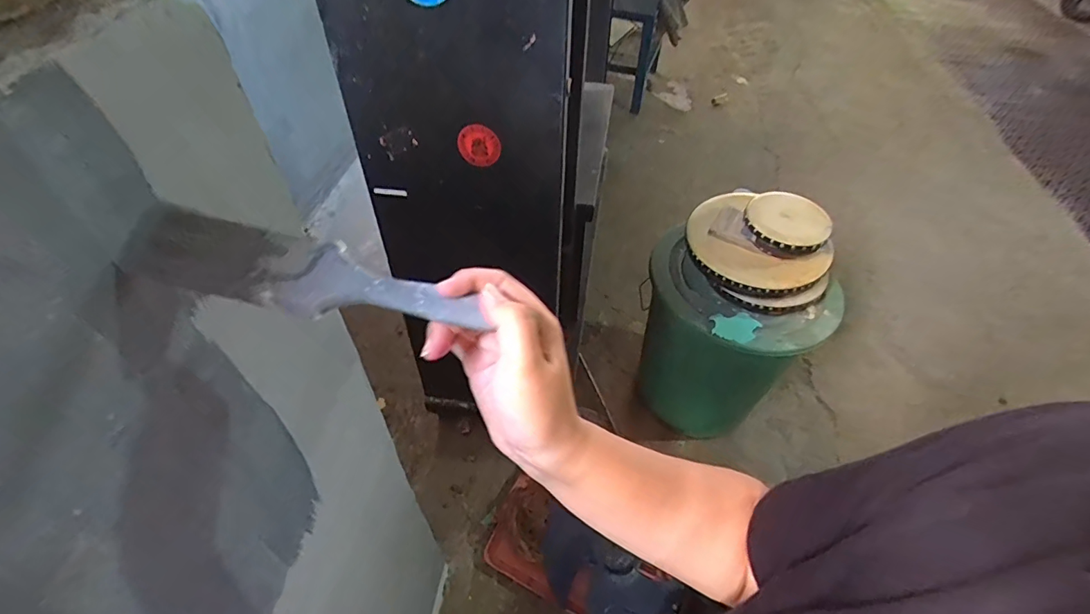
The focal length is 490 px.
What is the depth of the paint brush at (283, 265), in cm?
30.0
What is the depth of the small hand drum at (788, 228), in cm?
112.7
